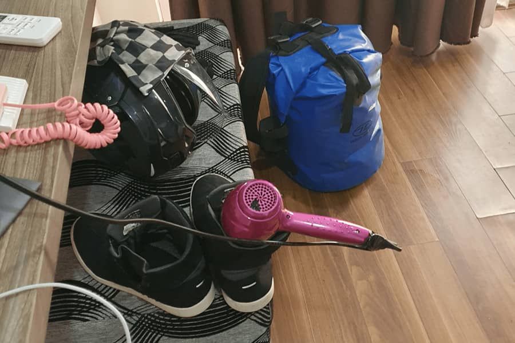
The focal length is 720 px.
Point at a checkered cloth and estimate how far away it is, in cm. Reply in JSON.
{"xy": [135, 52], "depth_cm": 136.9}
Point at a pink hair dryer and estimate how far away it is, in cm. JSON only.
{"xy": [273, 216], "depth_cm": 117.0}
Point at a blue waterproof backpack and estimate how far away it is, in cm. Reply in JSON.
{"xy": [317, 104], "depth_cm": 162.0}
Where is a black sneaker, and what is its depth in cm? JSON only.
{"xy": [147, 258], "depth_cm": 125.6}
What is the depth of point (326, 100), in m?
1.606
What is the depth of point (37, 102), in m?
1.070
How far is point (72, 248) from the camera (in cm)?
127.0
